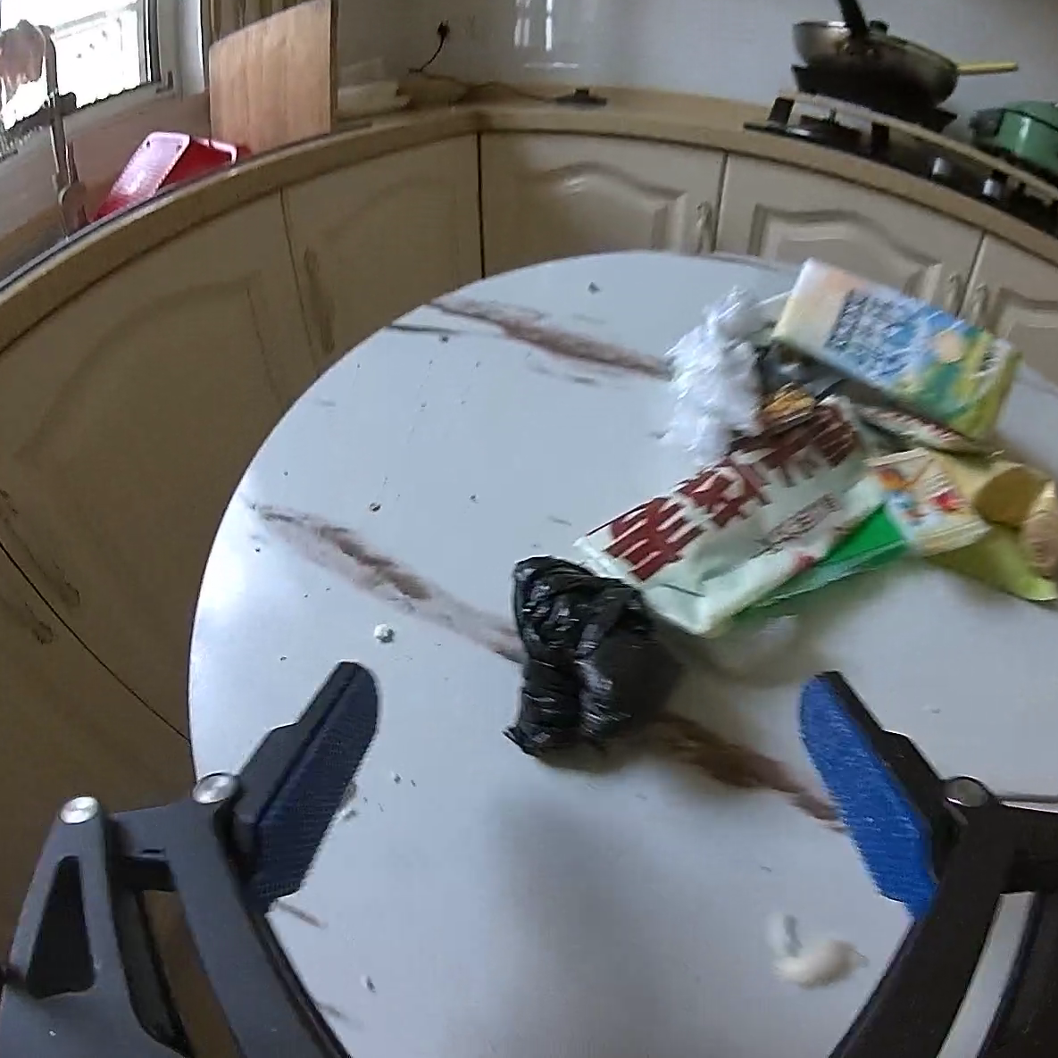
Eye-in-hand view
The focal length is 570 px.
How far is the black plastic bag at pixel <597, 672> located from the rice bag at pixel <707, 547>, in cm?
About 7.9 cm

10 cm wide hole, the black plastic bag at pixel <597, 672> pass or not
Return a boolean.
True

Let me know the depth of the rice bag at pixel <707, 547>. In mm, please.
About 225 mm

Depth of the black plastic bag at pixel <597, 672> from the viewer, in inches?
About 6.6 in

